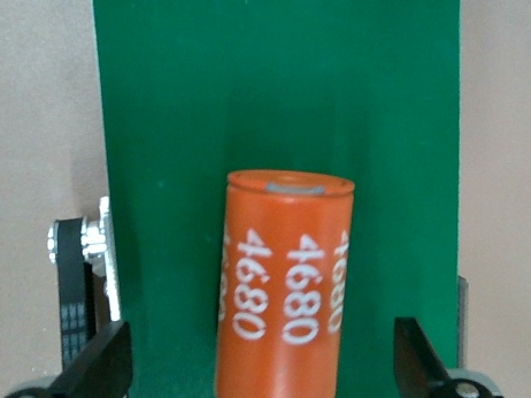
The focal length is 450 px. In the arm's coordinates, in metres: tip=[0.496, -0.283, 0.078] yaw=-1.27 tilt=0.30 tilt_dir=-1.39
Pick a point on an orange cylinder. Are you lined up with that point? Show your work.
Orange cylinder: pixel (284, 300)
Where the gripper would land: (265, 329)
Error right in the picture ~ 0.002 m
Error up in the picture ~ 0.019 m
Picture right, in the arm's axes = (cos(yaw), sin(yaw)) = (cos(-1.27), sin(-1.27)) = (0.296, -0.955)
Picture up, in the arm's axes = (-sin(yaw), cos(yaw)) = (0.955, 0.296)
Move = error right * picture right + error up * picture up = 0.002 * (0.296, -0.955) + 0.019 * (0.955, 0.296) = (0.019, 0.004) m
Target = tip + move = (0.496, -0.283) + (0.019, 0.004) = (0.515, -0.279) m
Distance to move = sqrt(0.019**2 + 0.004**2) = 0.019 m
Lined up (within 0.02 m)? 0.019 < 0.02, so yes
